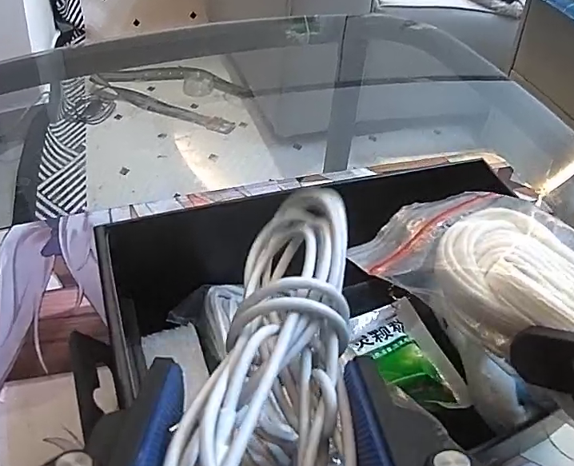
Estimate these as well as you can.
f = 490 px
Question: From this vantage point, how far off is the black tray near [140, 272]? Reply in plain English.
Answer: Its depth is about 191 mm.

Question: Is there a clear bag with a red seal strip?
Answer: Yes, there is a clear bag with a red seal strip.

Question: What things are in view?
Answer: Bundled cables, black box, plastic bags, green packet, gripper jaws

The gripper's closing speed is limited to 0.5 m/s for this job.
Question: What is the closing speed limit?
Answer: The closing speed limit is 0.5 m/s.

Question: Please tell me the depth of the surface at [101, 319] as seen from the camera. Reply in plain English.
Answer: Approximately 229 mm.

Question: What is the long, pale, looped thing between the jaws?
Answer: A bundled cable

